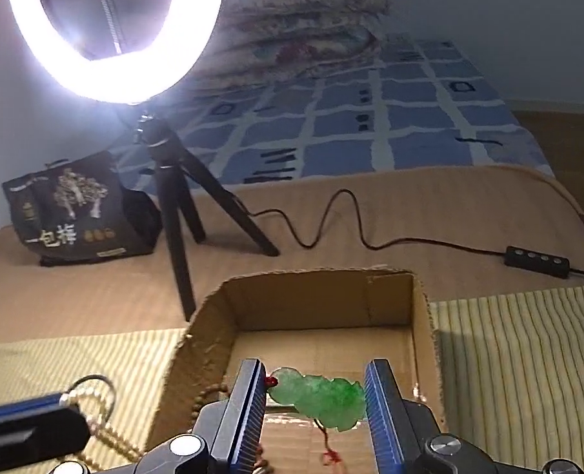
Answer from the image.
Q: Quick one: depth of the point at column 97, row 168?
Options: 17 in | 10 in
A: 17 in
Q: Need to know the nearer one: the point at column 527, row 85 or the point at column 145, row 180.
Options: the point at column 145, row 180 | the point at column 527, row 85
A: the point at column 145, row 180
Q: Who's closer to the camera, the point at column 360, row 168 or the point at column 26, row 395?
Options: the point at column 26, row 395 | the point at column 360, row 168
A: the point at column 26, row 395
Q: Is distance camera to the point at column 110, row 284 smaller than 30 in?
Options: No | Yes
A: Yes
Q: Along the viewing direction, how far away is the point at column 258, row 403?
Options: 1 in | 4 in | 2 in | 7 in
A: 4 in
